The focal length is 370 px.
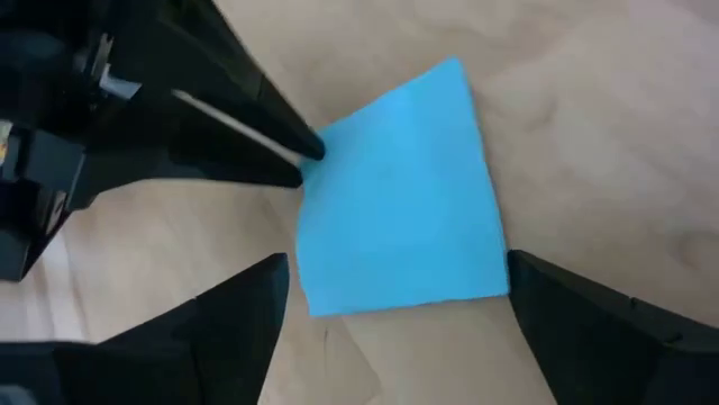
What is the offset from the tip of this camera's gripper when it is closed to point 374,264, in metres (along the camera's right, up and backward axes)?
(-0.006, -0.002, -0.014)

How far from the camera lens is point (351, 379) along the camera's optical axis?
13.3cm

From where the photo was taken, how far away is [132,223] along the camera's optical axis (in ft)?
0.771

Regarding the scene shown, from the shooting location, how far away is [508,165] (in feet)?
0.360

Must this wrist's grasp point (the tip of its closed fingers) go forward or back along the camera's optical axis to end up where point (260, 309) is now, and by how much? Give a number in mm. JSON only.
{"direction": "back", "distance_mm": 25}

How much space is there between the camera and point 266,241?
0.538 ft

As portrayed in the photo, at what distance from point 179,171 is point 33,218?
0.166 feet

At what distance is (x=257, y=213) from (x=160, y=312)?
0.316 ft

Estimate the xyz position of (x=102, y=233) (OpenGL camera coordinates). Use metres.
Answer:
(-0.184, -0.021, -0.257)

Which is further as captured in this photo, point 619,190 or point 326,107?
point 326,107

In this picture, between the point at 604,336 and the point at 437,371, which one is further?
the point at 437,371

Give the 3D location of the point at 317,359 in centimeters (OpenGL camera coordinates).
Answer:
(-1.7, -6.1, -14.2)

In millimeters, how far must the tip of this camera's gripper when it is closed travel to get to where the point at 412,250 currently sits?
10

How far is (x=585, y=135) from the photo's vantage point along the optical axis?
0.099 metres

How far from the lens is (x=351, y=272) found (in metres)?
0.128

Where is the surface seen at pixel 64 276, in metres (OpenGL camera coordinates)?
(-0.237, -0.057, -0.287)

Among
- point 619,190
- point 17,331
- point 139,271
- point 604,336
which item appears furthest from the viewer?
point 17,331

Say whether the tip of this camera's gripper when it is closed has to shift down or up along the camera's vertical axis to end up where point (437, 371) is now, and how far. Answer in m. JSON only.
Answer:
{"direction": "down", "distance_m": 0.035}

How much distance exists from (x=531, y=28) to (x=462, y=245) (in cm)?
7.0

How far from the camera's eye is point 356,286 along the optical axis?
127 mm

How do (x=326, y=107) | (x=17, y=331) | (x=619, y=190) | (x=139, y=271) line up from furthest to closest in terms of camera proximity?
(x=17, y=331) > (x=139, y=271) > (x=326, y=107) > (x=619, y=190)

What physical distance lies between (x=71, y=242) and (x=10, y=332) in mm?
149

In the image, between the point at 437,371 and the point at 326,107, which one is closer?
the point at 437,371

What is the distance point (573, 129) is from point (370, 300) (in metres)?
0.081

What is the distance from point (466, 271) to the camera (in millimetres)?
108

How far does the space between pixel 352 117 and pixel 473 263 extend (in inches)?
2.66

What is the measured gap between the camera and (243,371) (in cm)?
7.7
